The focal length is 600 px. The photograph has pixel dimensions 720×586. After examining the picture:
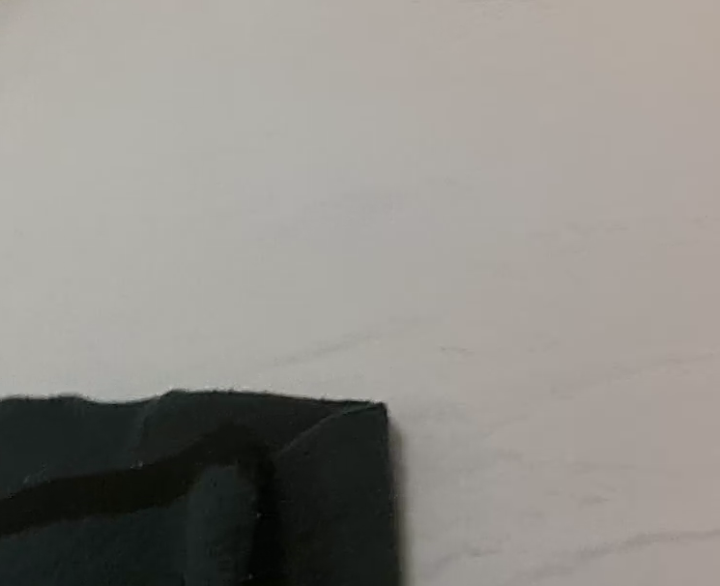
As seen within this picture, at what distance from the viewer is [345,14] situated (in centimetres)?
29.2

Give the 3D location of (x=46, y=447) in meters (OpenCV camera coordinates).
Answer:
(-0.094, 0.045, 0.156)

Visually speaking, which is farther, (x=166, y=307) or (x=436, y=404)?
(x=166, y=307)

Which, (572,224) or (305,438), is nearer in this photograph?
(305,438)

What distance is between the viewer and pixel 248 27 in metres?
0.323

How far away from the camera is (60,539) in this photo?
0.131 metres

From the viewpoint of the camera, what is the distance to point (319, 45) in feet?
0.909

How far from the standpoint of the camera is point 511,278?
156 millimetres

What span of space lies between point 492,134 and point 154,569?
0.168 m

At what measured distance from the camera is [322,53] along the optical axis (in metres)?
0.270

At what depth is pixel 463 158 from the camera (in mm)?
192

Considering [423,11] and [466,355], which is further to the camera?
[423,11]

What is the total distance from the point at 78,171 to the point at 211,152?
94 mm

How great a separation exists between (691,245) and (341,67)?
0.550ft

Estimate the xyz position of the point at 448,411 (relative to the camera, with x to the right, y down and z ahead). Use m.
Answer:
(0.021, 0.027, 0.138)

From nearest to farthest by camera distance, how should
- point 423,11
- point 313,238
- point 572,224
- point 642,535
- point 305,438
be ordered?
1. point 642,535
2. point 305,438
3. point 572,224
4. point 313,238
5. point 423,11

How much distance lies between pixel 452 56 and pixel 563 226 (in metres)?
0.107

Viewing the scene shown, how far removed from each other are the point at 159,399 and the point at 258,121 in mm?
143

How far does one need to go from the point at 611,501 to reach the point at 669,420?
24 millimetres

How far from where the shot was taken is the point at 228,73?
0.957 feet

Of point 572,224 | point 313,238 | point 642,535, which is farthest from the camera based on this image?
point 313,238

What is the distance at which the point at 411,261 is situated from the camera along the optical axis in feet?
0.560

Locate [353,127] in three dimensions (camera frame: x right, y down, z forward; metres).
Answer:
(0.000, -0.064, 0.223)
